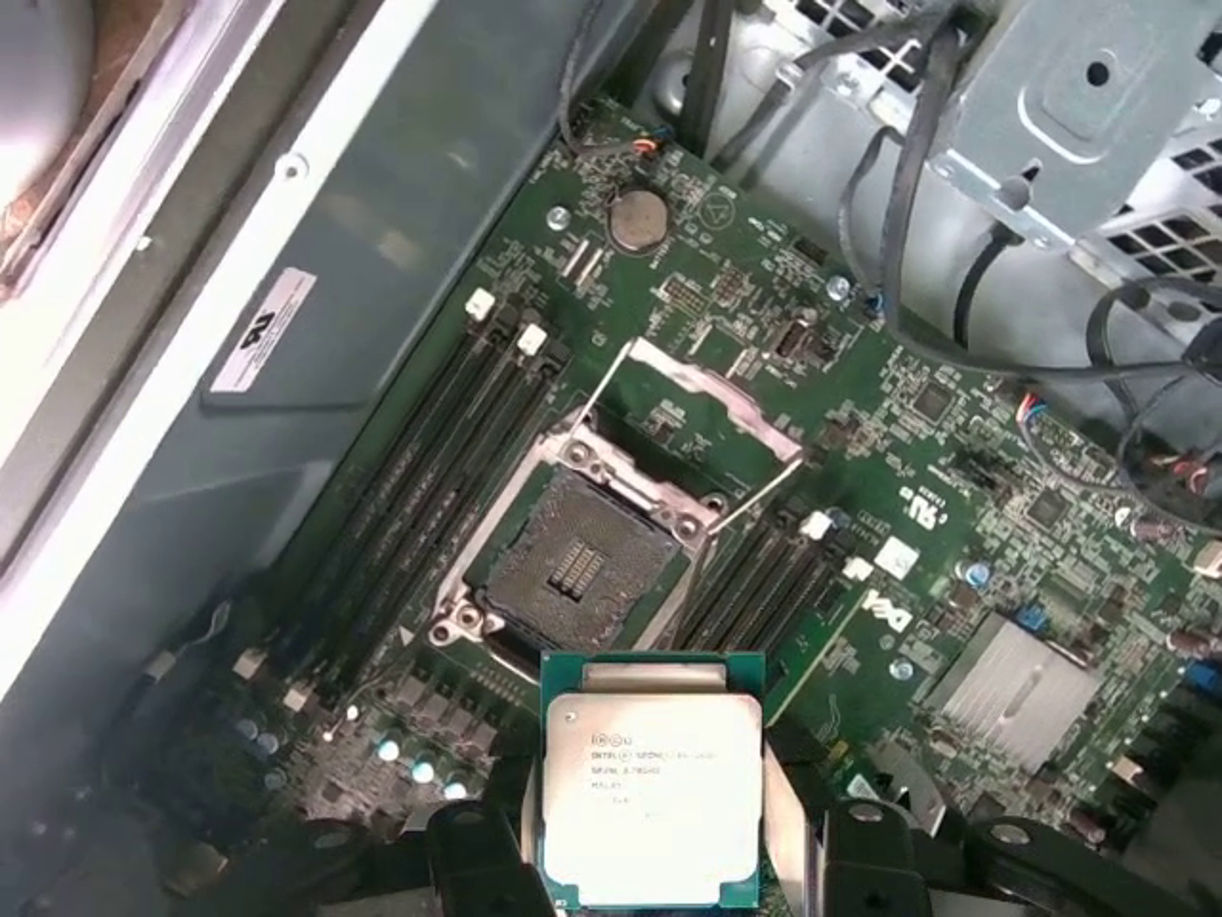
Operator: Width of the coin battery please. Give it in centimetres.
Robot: 2.0
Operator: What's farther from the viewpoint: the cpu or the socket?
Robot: socket
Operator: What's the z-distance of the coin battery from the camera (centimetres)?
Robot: 26.0
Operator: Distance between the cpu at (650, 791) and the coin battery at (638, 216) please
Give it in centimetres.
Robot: 18.8
